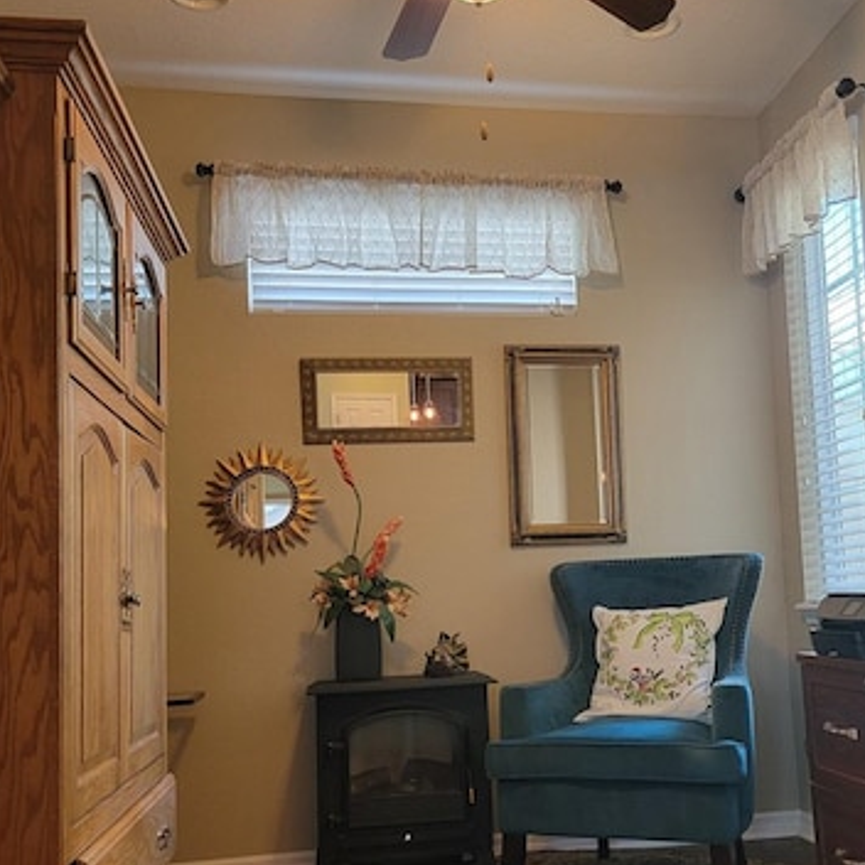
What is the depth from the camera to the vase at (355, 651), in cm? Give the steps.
Edges: (355, 613), (355, 682)
Actual size across the view ≈ 23.7 cm
Apparent size = 682 − 613 = 69 px
Focal length ≈ 1010 px
Distance = focal length × actual size / apparent size = 1010 × 23.7 / 69 = 346.9 cm
